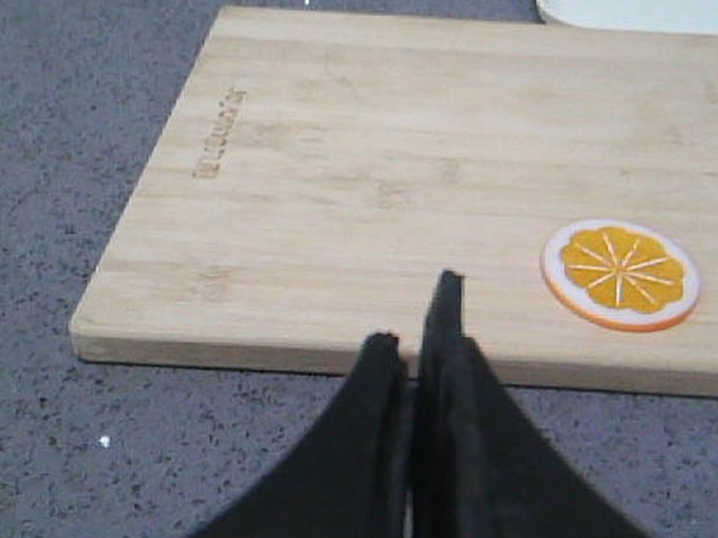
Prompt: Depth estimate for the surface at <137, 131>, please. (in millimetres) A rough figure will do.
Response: 416 mm

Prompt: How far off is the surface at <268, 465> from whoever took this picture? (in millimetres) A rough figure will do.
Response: 280 mm

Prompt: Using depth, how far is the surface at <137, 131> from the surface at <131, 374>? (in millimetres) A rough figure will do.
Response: 151 mm

